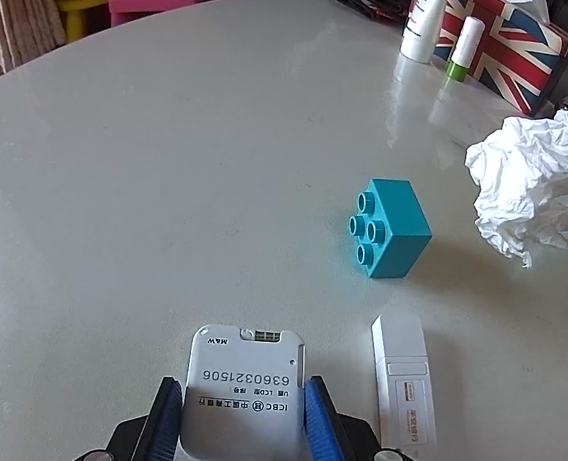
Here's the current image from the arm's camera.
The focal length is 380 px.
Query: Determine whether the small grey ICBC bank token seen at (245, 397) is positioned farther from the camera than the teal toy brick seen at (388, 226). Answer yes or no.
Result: no
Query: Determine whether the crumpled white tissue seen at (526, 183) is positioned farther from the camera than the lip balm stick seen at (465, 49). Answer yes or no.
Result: no
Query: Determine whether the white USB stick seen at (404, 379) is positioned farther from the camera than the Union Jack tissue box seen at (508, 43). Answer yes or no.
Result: no
